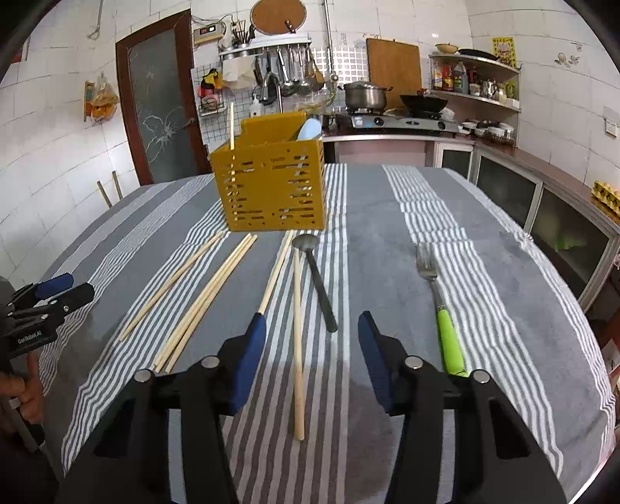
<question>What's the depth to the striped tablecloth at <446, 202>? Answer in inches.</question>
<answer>around 14.4 inches</answer>
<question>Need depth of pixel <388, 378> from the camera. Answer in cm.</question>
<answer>around 7.0 centimeters</answer>
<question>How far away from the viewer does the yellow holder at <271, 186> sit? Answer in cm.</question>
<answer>around 30.5 centimeters</answer>
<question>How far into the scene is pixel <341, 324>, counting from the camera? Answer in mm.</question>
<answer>around 201 millimeters</answer>
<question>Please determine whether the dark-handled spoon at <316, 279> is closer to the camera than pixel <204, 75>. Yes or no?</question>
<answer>yes</answer>
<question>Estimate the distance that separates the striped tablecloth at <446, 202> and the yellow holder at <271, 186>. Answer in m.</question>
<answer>around 0.297 meters</answer>
